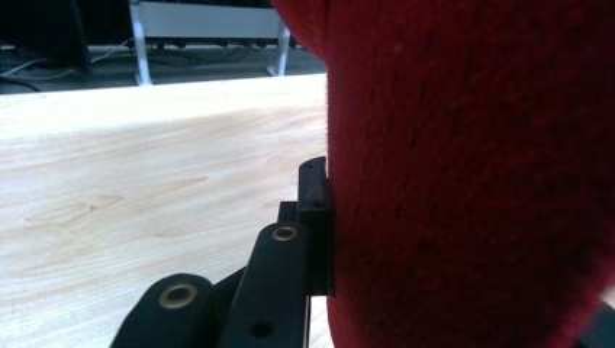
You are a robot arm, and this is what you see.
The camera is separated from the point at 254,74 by 185 cm.
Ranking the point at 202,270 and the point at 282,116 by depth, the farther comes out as the point at 282,116.
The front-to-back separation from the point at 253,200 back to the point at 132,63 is 142 cm.
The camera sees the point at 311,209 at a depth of 9 cm.
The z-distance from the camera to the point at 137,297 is 20 cm.
